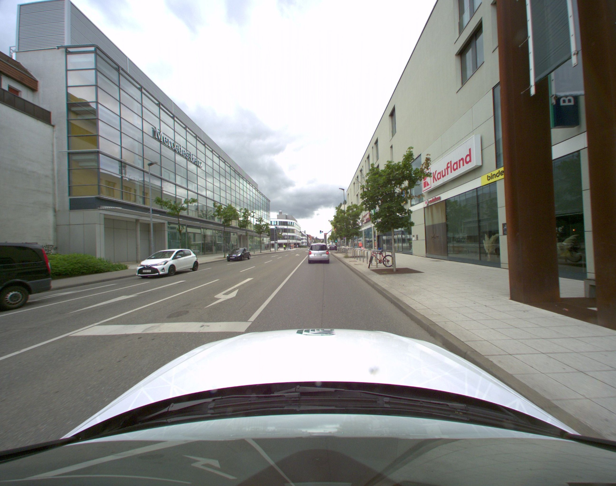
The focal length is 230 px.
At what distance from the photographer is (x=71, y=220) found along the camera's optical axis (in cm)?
1729

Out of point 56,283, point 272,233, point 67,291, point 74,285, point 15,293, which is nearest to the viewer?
point 15,293

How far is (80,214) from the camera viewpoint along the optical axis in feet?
56.6

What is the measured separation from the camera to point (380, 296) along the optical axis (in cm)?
662

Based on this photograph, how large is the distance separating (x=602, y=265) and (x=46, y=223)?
2722 cm

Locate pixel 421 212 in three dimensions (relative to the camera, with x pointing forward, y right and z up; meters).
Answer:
(18.12, 8.63, 2.30)

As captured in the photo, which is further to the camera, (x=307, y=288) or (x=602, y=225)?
(x=307, y=288)

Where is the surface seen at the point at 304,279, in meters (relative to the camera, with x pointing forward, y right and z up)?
(9.90, -0.34, -1.62)

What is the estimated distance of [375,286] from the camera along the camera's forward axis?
7749 millimetres

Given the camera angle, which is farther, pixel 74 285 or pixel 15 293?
pixel 74 285

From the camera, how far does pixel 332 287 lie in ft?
26.7

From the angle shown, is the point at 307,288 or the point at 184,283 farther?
the point at 184,283

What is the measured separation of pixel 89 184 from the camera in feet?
65.5

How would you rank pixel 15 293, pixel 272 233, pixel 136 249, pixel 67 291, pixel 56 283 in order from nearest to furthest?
pixel 15 293, pixel 56 283, pixel 67 291, pixel 136 249, pixel 272 233

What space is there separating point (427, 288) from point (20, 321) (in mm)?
10182

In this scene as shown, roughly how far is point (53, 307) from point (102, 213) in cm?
1523

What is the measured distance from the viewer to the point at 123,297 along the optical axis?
749 cm

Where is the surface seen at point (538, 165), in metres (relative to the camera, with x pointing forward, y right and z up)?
(5.02, 4.92, 1.63)

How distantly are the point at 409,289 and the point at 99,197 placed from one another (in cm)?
2212

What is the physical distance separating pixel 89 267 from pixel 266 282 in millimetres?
12795

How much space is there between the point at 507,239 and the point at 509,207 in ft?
2.38

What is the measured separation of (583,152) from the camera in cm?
370

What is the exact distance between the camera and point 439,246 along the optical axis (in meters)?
15.8
